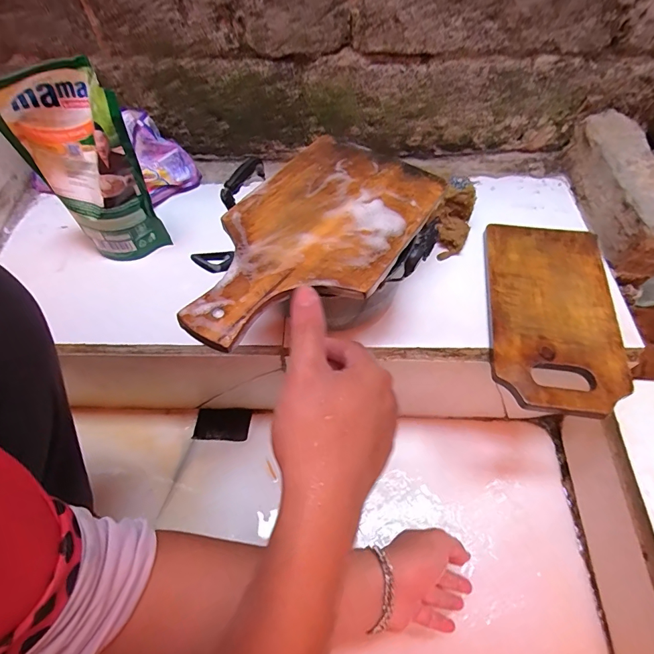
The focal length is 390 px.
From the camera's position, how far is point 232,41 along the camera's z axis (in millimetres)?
478

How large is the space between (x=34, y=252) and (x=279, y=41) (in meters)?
0.41

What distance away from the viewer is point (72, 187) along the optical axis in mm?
447

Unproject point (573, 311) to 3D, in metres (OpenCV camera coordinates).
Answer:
(0.276, -0.017, 0.440)

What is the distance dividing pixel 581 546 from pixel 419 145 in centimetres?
58.8

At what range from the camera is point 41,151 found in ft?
1.39

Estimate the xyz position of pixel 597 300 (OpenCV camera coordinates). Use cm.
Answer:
(30.4, -3.0, 44.3)

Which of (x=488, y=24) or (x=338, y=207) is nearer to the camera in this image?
(x=338, y=207)

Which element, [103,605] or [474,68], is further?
[474,68]

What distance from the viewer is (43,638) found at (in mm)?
218

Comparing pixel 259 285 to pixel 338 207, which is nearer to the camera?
pixel 259 285

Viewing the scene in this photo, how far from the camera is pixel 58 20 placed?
0.45 metres

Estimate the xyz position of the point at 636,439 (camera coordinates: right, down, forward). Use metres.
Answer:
(0.359, 0.130, 0.456)

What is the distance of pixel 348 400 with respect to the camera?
23.9 centimetres

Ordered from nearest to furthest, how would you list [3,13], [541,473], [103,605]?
[103,605]
[3,13]
[541,473]

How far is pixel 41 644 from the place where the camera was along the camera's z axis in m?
0.22

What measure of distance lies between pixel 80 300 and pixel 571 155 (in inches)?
27.95

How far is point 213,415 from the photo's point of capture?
0.62 m

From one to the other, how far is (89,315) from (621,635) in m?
0.76

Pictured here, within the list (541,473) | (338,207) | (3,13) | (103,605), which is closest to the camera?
(103,605)

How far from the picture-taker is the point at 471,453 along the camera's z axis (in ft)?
1.90

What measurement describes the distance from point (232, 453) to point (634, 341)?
53.1cm

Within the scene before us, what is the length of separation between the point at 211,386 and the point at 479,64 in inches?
21.24
